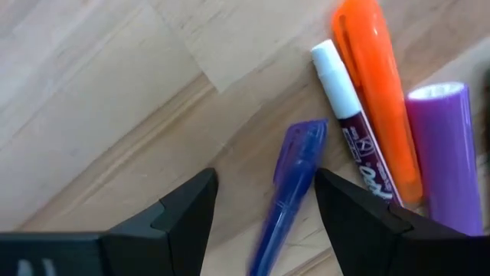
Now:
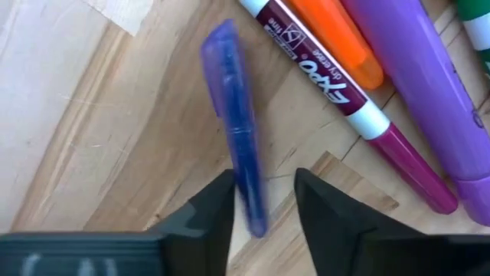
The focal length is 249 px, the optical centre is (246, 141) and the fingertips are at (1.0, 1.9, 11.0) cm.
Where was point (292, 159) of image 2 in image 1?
[319, 235]
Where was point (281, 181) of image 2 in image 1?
[302, 249]
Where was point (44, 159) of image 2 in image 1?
[84, 173]
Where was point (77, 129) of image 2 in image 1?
[131, 156]
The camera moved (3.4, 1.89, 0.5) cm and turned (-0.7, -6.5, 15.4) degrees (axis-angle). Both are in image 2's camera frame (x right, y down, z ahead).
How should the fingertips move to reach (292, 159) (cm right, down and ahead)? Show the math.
Same point in image 1: (319, 235)
Lens distortion: small
Without the rotation = (319, 235) rotated by (0.7, 6.5, -15.4) degrees = (374, 208)
Shift in x = 374 - 292 = 82 px
Pixels from centre = 374 - 246 = 128 px
Depth = (focal length · move right - pixels from centre · move ahead) / shift = (249 · 3.4 - 128 · 0.5) / 82 = (846.6 - 64) / 82 = 782.6 / 82 = 9.5 cm
Right of the camera = (x - centre x) · depth / focal length = (292 - 246) · 9.5 / 249 = 1.8 cm
Down from the camera = (y - centre y) · depth / focal length = (159 - 141) · 9.5 / 249 = 0.7 cm
Offset = (right, down, depth) - fingertips = (1.8, 0.7, 9.5) - (1.0, 1.9, 11.0) = (0.8, -1.2, -1.5) cm
Between the fingers? maybe
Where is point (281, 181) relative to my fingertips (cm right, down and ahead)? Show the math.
Same point in image 1: (302, 249)
Lens distortion: small
Without the rotation = (302, 249) rotated by (0.7, 6.5, -15.4) degrees = (360, 226)
Shift in x = 360 - 281 = 79 px
Pixels from centre = 360 - 246 = 114 px
Depth = (focal length · move right - pixels from centre · move ahead) / shift = (249 · 3.4 - 114 · 0.5) / 79 = (846.6 - 57) / 79 = 789.6 / 79 = 10.0 cm
Right of the camera = (x - centre x) · depth / focal length = (281 - 246) · 10.0 / 249 = 1.4 cm
Down from the camera = (y - centre y) · depth / focal length = (181 - 141) · 10.0 / 249 = 1.6 cm
Offset = (right, down, depth) - fingertips = (1.4, 1.6, 10.0) - (1.0, 1.9, 11.0) = (0.4, -0.3, -1.0) cm
Between the fingers? yes
